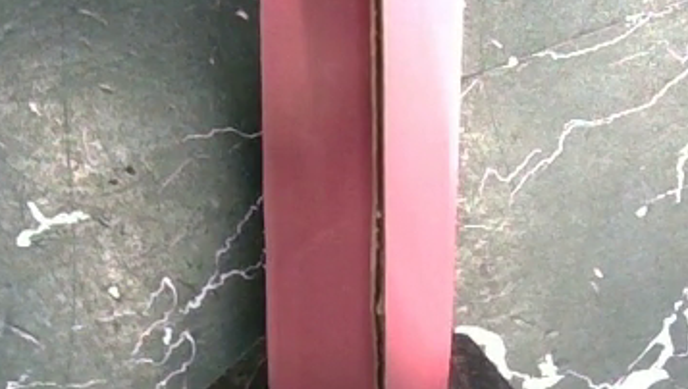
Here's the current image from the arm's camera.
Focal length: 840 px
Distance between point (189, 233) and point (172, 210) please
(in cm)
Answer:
approximately 0.6 cm
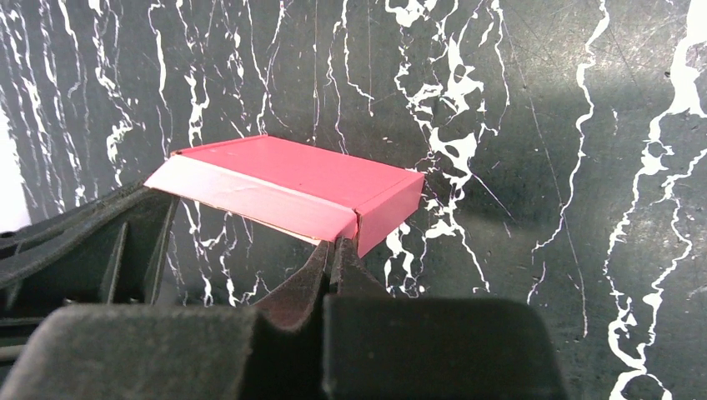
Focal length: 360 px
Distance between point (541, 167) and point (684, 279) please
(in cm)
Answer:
approximately 8.4 cm
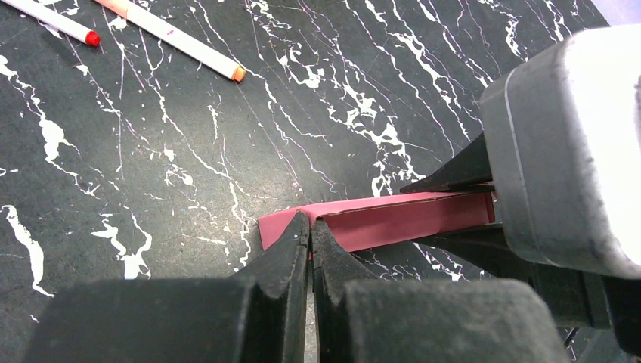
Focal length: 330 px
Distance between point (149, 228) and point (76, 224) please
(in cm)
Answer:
approximately 4.0 cm
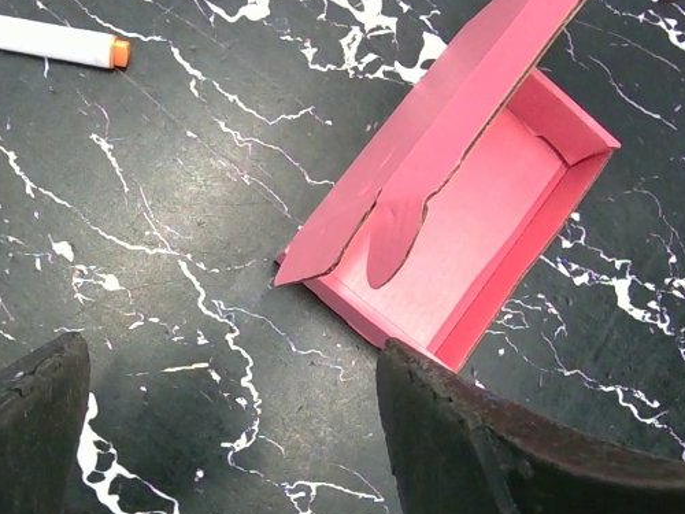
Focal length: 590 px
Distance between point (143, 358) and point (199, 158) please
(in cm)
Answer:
approximately 8.4 cm
